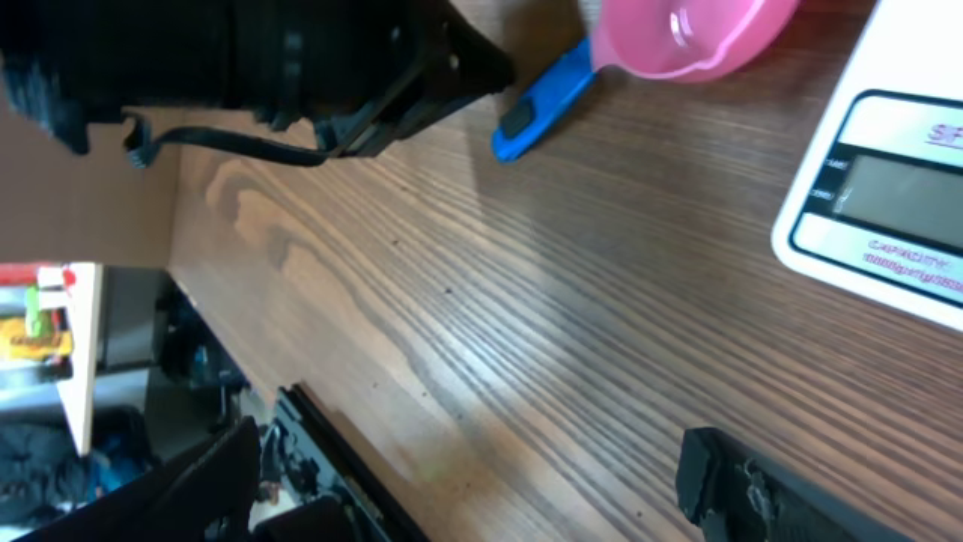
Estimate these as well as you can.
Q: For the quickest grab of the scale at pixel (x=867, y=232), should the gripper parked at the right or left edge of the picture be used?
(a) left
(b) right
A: (b)
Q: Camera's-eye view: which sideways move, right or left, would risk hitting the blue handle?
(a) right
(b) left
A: (a)
